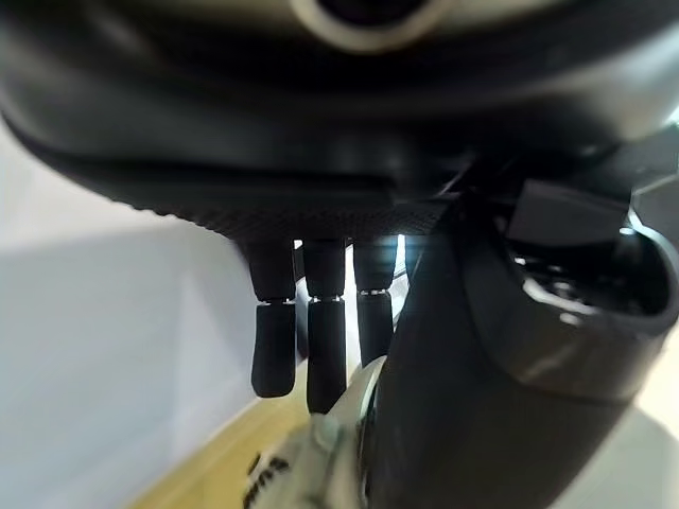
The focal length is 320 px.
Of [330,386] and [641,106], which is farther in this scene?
[330,386]

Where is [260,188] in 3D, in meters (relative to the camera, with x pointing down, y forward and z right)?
(-0.015, 0.061, -0.018)

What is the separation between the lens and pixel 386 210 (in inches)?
2.79

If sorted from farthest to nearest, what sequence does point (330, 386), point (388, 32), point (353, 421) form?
point (330, 386) > point (353, 421) > point (388, 32)

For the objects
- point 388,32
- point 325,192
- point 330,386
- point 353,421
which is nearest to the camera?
point 388,32

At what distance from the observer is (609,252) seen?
55mm

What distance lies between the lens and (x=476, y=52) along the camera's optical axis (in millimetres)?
42

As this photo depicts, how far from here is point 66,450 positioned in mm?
179

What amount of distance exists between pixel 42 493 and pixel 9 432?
0.039m

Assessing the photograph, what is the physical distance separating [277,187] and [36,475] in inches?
8.91

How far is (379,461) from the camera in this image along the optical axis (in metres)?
0.080

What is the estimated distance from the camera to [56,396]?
0.180 m

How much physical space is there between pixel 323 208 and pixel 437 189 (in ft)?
0.077

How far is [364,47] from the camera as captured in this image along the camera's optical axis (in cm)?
4.2

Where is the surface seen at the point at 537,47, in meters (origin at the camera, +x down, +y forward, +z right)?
(-0.028, 0.041, 0.024)

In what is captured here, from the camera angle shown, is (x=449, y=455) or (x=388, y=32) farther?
(x=449, y=455)

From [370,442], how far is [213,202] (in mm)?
71

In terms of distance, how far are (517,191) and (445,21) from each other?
0.090 ft

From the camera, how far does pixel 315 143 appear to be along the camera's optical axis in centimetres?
5.3

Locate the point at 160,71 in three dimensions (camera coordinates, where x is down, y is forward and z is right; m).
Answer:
(-0.027, 0.044, -0.026)

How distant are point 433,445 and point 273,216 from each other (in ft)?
0.194

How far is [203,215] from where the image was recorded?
7.1 centimetres

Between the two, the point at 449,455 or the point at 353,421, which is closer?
the point at 449,455
